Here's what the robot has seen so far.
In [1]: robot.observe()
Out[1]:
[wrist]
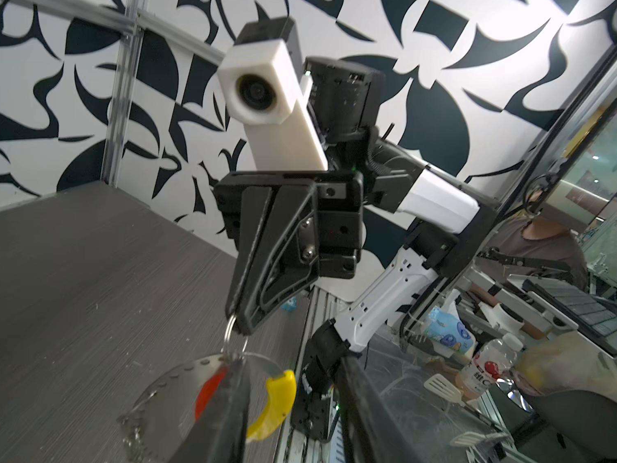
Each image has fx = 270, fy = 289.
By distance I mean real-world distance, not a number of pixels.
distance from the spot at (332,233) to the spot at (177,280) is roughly 22 inches
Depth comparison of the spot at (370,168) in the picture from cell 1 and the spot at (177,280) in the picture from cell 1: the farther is the spot at (177,280) in the picture from cell 1.
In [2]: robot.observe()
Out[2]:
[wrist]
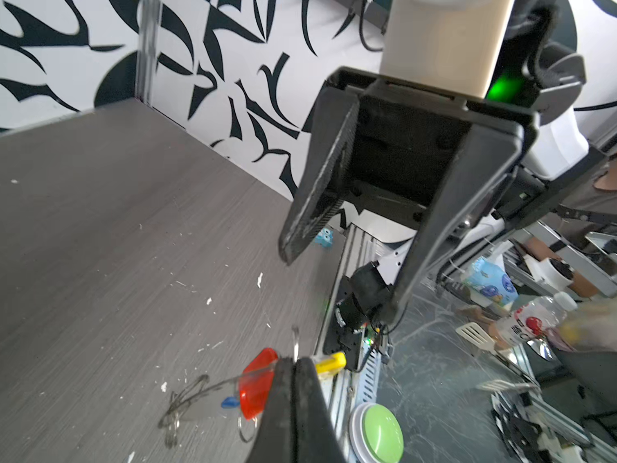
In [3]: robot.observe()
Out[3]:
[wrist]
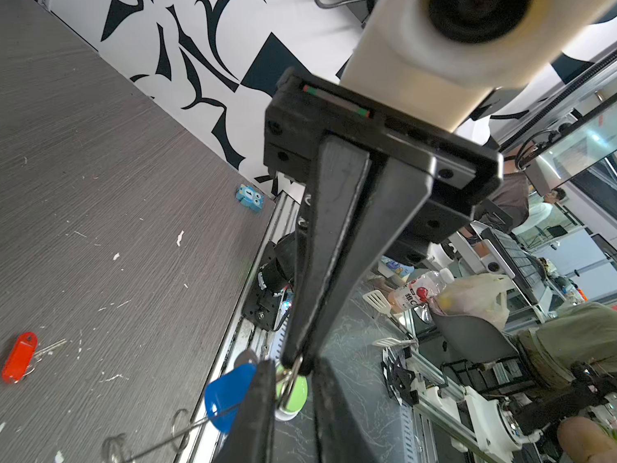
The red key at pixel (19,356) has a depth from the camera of 11 inches.
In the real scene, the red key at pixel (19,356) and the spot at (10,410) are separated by 2 inches, point to point.
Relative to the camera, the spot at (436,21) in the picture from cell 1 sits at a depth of 23 inches.
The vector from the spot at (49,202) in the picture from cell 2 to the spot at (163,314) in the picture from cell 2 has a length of 11 inches.
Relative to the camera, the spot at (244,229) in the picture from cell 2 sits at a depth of 25 inches.
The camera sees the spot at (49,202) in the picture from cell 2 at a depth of 18 inches.
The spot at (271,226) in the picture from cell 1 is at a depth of 6 inches.
